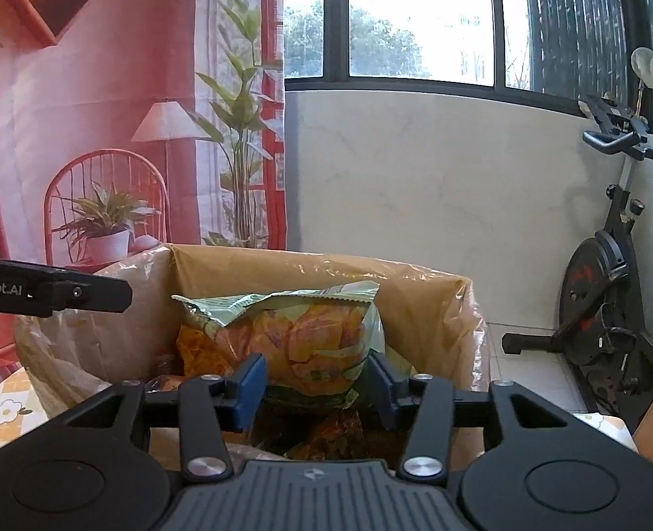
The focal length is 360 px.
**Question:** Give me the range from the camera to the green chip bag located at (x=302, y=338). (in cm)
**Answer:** Its depth is about 21.3 centimetres.

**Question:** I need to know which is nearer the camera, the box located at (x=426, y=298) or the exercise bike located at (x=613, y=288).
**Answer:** Looks like the box.

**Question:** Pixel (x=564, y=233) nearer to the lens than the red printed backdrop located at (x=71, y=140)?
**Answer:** no

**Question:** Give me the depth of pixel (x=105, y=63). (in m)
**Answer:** It's roughly 0.784 metres from the lens.

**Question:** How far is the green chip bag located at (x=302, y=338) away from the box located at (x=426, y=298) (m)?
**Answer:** Estimated: 0.114 metres.

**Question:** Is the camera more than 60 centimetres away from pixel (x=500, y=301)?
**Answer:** yes

